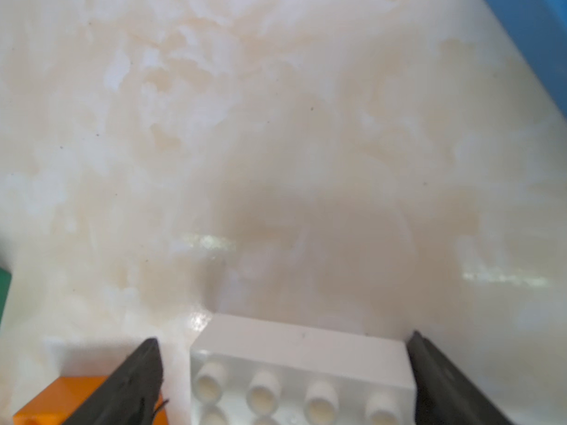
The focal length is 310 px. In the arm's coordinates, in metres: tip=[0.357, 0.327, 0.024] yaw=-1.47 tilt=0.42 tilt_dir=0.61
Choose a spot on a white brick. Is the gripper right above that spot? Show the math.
White brick: pixel (299, 398)
Where the gripper would land: (288, 363)
Offset right in the image: about 0.006 m
Offset up in the image: about -0.004 m
Image right, in the arm's axes = (cos(yaw), sin(yaw)) = (cos(-1.47), sin(-1.47)) = (0.101, -0.995)
Image up, in the arm's axes = (-sin(yaw), cos(yaw)) = (0.995, 0.101)
Move = offset right * image right + offset up * image up = 0.006 * (0.101, -0.995) + (-0.004) * (0.995, 0.101) = (-0.003, -0.006) m
Goal = tip + move = (0.357, 0.327) + (-0.003, -0.006) = (0.354, 0.321) m
Distance to move = sqrt((-0.003)^2 + (-0.006)^2) = 0.007 m
Lined up (within 0.02 m)? 0.007 < 0.02, so yes
